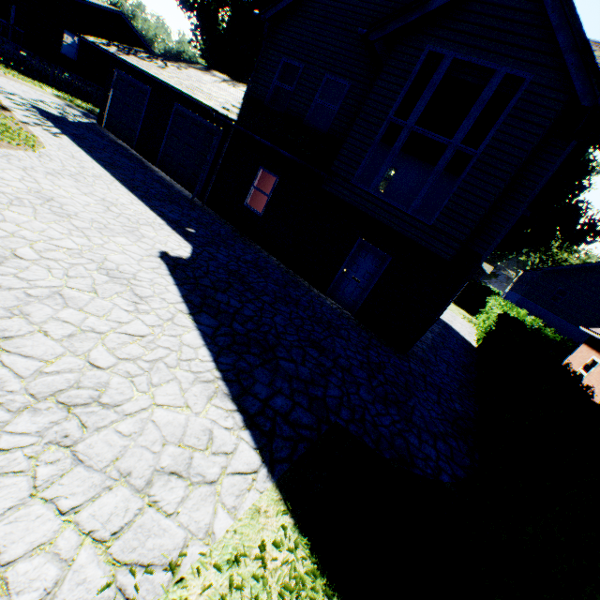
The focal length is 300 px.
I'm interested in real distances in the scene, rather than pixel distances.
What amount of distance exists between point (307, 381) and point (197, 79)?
52.1 ft

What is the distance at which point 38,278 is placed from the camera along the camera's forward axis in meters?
4.38

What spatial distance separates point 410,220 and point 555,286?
33.4m

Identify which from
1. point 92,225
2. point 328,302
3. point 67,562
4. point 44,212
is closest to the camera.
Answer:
point 67,562

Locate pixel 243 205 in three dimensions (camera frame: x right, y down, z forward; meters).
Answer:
(-2.25, -3.74, 11.90)

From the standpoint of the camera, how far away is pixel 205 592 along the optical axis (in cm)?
237

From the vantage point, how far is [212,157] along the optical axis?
41.2ft

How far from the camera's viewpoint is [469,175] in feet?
22.9

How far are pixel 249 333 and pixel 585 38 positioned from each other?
8.16m

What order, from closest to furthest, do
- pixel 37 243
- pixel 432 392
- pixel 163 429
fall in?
pixel 163 429 < pixel 37 243 < pixel 432 392

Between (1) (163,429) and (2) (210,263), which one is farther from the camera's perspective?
(2) (210,263)

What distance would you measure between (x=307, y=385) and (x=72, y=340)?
140 inches

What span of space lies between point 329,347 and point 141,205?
703 cm

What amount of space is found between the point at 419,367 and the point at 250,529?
720cm

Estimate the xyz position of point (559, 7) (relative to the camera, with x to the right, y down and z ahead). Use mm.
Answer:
(4847, -5478, 5609)

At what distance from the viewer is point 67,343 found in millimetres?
3680

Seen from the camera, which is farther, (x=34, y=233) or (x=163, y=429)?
(x=34, y=233)

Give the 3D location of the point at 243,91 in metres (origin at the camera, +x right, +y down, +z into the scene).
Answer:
(-2.95, -10.84, 15.59)

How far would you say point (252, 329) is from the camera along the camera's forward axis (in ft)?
20.0

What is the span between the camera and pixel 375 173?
19.0 meters

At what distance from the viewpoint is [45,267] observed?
4.65m

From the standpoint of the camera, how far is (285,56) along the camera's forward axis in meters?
10.5

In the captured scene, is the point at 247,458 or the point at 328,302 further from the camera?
the point at 328,302
